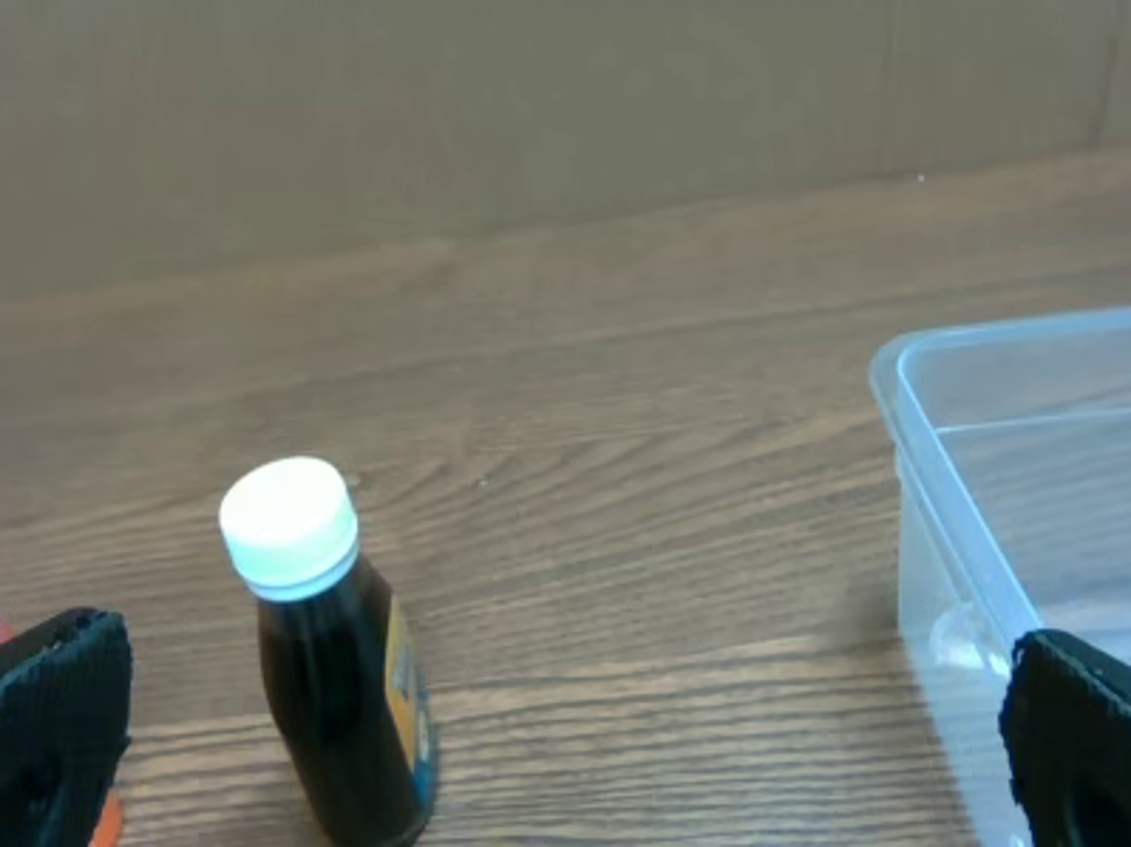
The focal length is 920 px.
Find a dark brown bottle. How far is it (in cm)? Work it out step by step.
Position in the image: (338, 658)
Edge pixels: (266, 673), (405, 635)
Apparent size = √((405 - 266)² + (673 - 635)²) = 144 px
Physical size ≈ 3.5 cm
Distance from the camera = focal length · physical size / apparent size = 920 · 3.5 / 144 = 22.4 cm
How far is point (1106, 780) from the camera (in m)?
0.08
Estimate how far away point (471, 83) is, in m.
0.57
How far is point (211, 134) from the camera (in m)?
0.57
